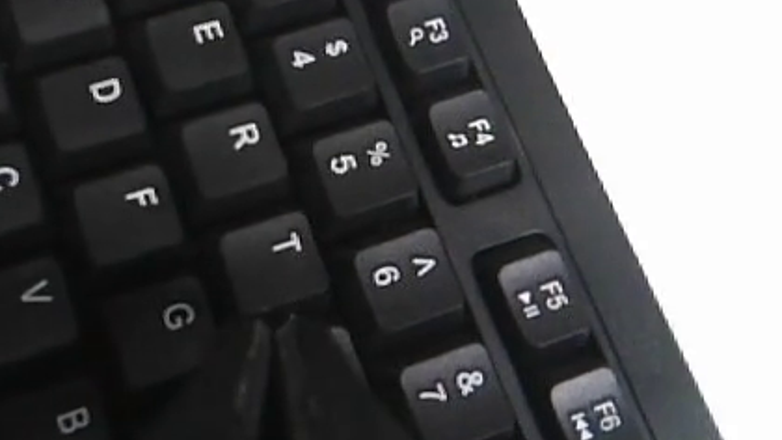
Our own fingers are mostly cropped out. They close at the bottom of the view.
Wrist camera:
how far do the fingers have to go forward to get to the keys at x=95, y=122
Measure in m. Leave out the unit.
0.038
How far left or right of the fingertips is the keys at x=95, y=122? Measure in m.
left by 0.027
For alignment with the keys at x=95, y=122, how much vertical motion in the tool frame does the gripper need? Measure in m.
up by 0.031
